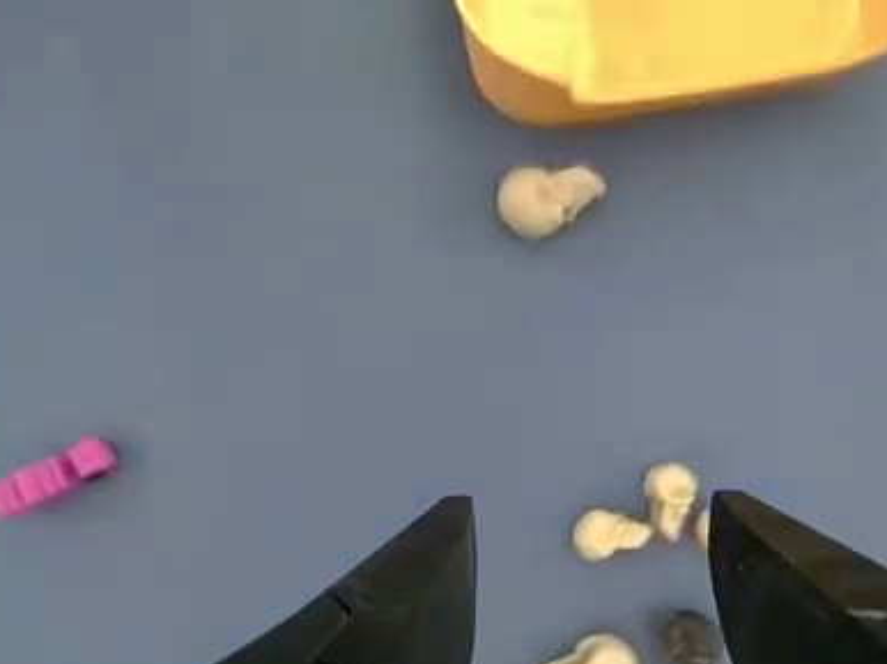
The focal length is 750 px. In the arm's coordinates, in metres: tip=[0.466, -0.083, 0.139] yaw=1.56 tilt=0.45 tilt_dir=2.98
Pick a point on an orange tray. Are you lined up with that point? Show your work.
Orange tray: at (637, 47)
Where the gripper would land: (520, 502)
Gap right in the picture ≈ 0.038 m
Gap up in the picture ≈ 0.152 m
Picture right, in the arm's axes = (cos(yaw), sin(yaw)) = (cos(1.56), sin(1.56)) = (0.011, 1.000)
Picture up, in the arm's axes = (-sin(yaw), cos(yaw)) = (-1.000, 0.011)
Move = gap right × picture right + gap up × picture up = 0.038 × (0.011, 1.000) + 0.152 × (-1.000, 0.011) = (-0.152, 0.040) m
Goal = tip + move = (0.466, -0.083) + (-0.152, 0.040) = (0.314, -0.043) m
Distance to move = √((-0.152)² + 0.040²) = 0.157 m
Lined up (within 0.02 m)? 0.157 ≥ 0.02, so no
